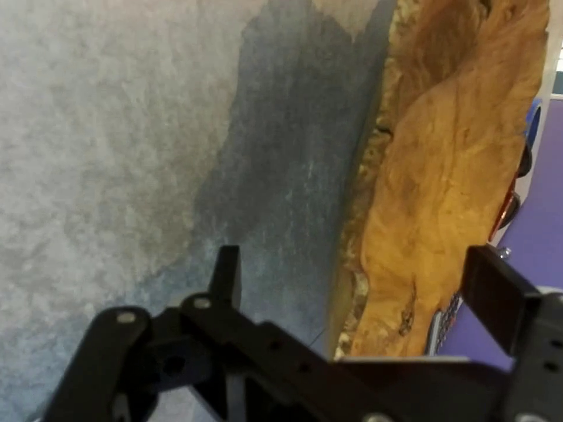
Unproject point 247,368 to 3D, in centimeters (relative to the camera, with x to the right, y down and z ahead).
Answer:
(-0.7, 3.3, 8.9)

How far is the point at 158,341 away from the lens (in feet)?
0.359

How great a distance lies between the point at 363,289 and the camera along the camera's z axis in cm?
20.1

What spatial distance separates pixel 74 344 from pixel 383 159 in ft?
0.506

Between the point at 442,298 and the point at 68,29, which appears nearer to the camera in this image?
the point at 68,29

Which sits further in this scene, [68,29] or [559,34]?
[559,34]

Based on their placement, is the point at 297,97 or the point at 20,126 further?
the point at 297,97

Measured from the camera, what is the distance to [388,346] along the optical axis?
0.744ft

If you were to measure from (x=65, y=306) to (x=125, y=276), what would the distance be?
0.060 feet

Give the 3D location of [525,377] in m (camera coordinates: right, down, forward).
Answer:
(0.045, 0.031, 0.081)

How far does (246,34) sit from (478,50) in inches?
7.48

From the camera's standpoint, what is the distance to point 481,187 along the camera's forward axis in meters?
0.332

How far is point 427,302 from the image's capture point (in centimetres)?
26.3

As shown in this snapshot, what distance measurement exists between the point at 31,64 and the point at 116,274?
5.9 centimetres

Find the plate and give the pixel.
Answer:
(440,176)

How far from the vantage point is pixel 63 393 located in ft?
0.272

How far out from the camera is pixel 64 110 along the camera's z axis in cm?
10.1

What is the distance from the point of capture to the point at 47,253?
10.5 centimetres
